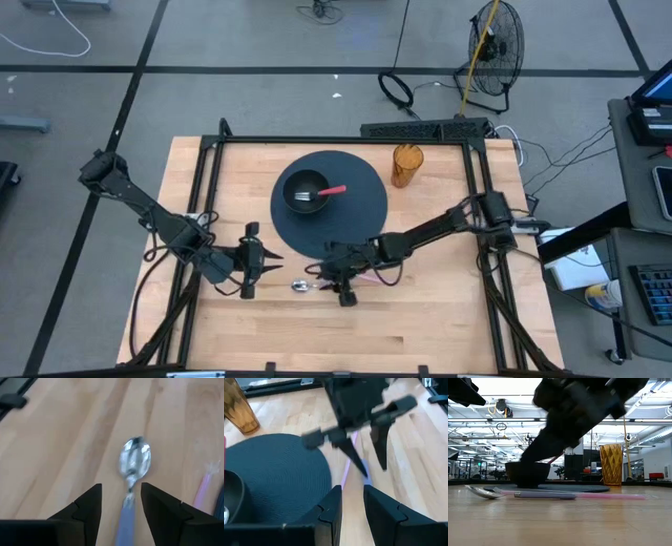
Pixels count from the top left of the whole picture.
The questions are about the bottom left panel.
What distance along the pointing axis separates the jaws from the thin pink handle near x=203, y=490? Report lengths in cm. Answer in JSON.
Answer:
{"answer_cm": 3.7}
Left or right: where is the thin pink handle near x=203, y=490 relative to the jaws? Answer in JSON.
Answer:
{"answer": "right"}
